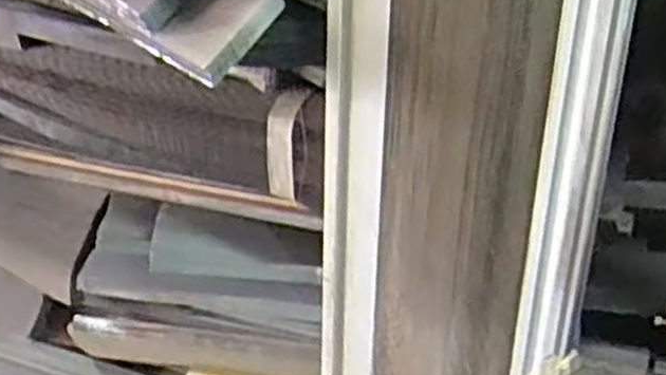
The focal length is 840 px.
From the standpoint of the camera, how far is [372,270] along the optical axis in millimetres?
718

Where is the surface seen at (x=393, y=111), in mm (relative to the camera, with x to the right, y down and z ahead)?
(46, -57, 661)

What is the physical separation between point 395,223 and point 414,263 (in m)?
0.04

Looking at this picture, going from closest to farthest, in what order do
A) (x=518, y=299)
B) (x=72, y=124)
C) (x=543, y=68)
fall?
(x=543, y=68), (x=518, y=299), (x=72, y=124)

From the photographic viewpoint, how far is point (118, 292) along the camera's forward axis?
0.84 meters

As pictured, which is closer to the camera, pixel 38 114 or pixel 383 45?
pixel 383 45

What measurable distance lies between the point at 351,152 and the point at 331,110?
38 mm

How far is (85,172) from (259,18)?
354 mm

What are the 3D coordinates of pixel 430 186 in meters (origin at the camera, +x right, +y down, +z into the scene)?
(0.076, 0.000, 0.661)

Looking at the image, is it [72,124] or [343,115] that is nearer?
[343,115]

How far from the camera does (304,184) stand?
733mm

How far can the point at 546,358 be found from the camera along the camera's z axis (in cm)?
67.3

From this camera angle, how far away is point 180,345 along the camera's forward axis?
84.4 cm

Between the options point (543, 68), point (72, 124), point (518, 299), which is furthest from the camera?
point (72, 124)

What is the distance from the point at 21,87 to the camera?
2.932 feet

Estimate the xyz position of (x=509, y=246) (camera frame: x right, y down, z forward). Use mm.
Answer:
(136, 47, 653)

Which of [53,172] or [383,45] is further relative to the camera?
[53,172]

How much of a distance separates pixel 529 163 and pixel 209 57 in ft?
0.80

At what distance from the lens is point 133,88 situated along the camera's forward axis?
2.652ft

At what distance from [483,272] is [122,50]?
15.55 inches

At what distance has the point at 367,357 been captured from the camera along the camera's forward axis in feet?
2.48

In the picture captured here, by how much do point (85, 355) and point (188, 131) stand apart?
0.30 metres

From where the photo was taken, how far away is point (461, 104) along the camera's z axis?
625 mm
